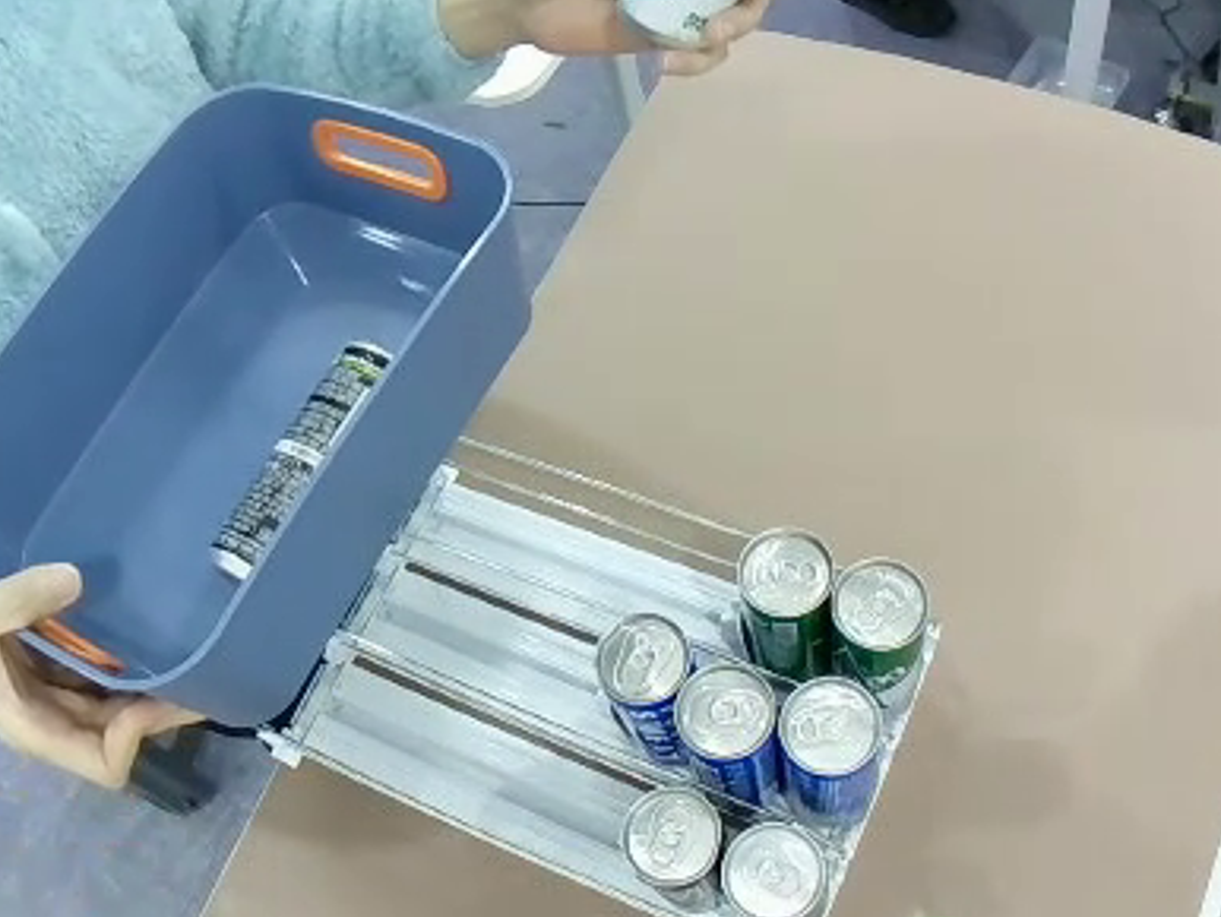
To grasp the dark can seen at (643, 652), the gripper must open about 40 millimeters.
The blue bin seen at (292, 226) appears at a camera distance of 594 millimeters.
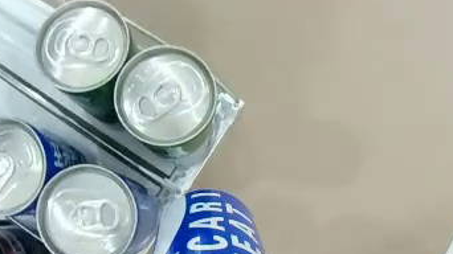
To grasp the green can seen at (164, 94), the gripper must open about 52 millimeters.
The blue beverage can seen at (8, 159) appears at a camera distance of 232 millimeters.
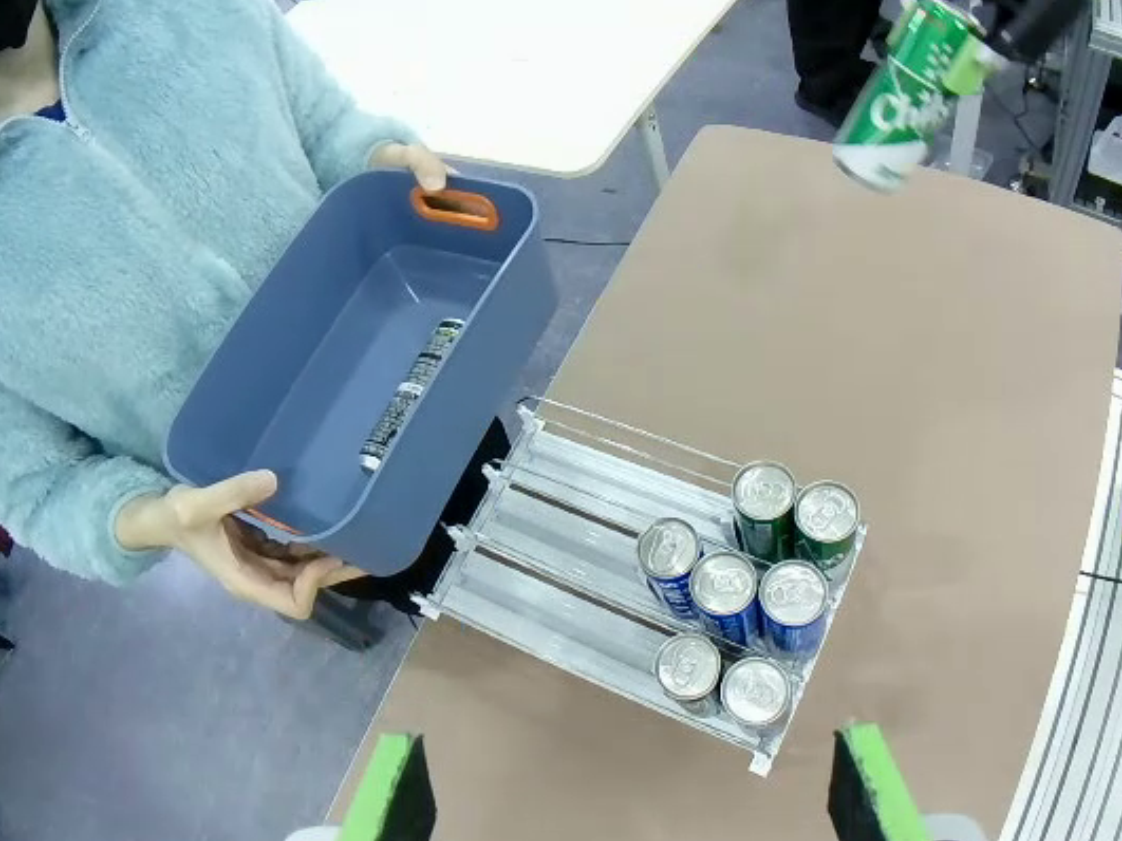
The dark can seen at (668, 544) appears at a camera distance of 594 millimeters.
